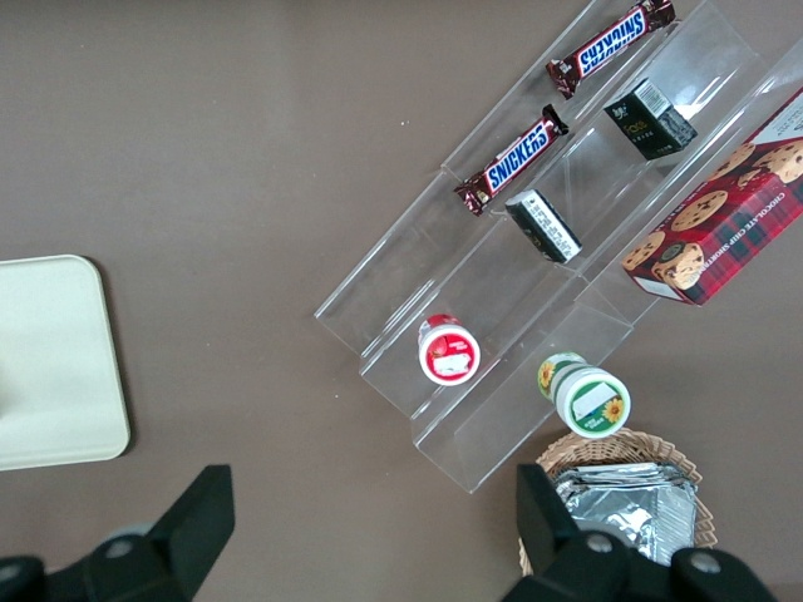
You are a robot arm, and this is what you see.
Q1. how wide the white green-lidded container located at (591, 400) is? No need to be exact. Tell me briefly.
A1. Roughly 5 cm.

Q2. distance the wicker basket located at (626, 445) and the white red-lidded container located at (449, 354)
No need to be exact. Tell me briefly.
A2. About 36 cm apart.

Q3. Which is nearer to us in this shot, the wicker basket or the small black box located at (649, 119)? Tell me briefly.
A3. The small black box, by the look of it.

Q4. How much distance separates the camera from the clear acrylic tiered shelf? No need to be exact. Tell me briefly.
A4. I'd say 61 cm.

